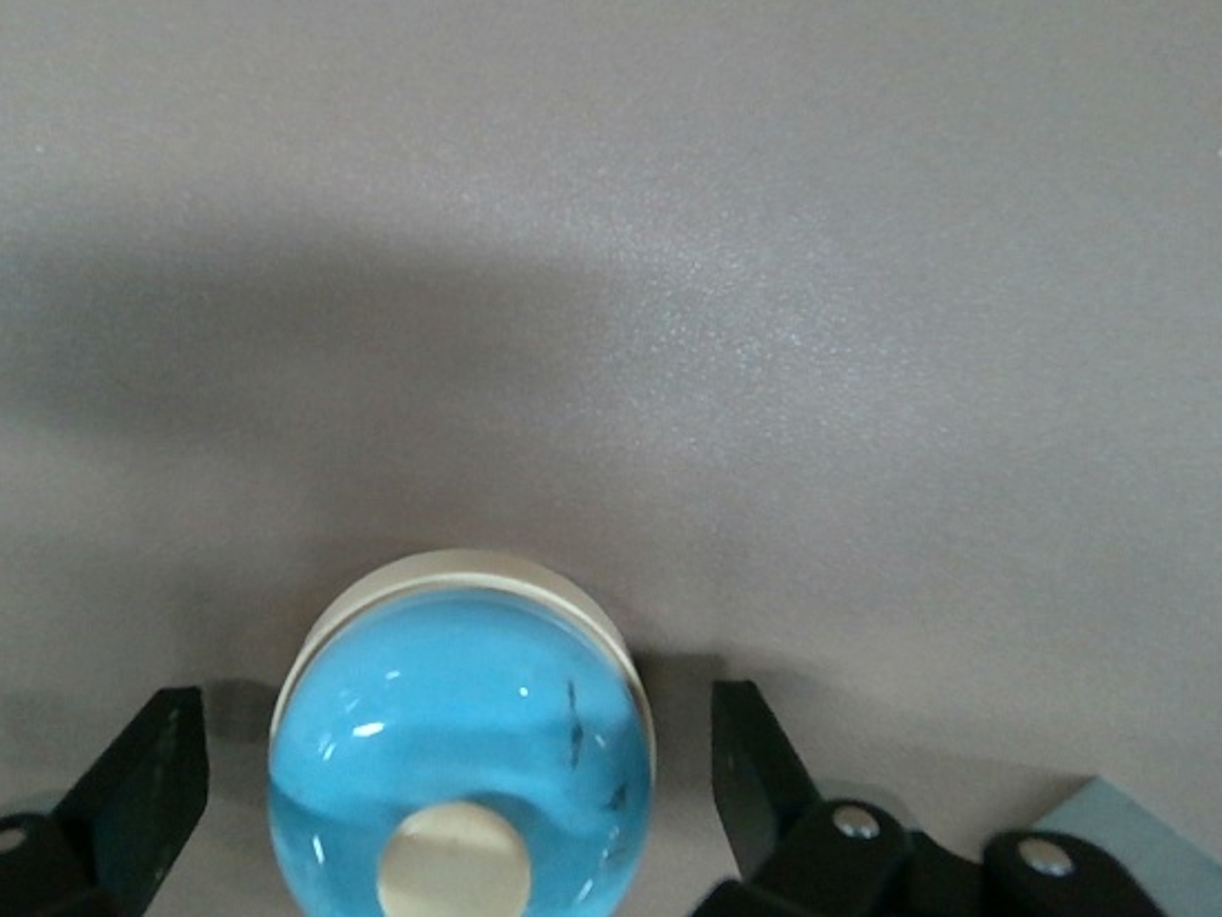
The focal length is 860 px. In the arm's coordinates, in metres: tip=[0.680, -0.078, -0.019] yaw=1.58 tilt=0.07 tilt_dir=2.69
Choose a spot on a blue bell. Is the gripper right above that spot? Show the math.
Blue bell: pixel (461, 757)
Going straight down, the gripper lands at: (458, 699)
Offset right in the image ~ 0.002 m
Offset up in the image ~ 0.010 m (as if seen from straight overhead; perspective puts the point's pixel below the landing spot)
Image right, in the arm's axes = (cos(yaw), sin(yaw)) = (cos(1.58), sin(1.58)) = (-0.009, 1.000)
Image up, in the arm's axes = (-sin(yaw), cos(yaw)) = (-1.000, -0.009)
Move = offset right * image right + offset up * image up = 0.002 * (-0.009, 1.000) + 0.010 * (-1.000, -0.009) = (-0.010, 0.002) m
New position = tip + move = (0.680, -0.078) + (-0.010, 0.002) = (0.670, -0.076) m
Length of the move = sqrt((-0.010)**2 + 0.002**2) = 0.010 m
Lined up (within 0.02 m)? 0.010 < 0.02, so yes
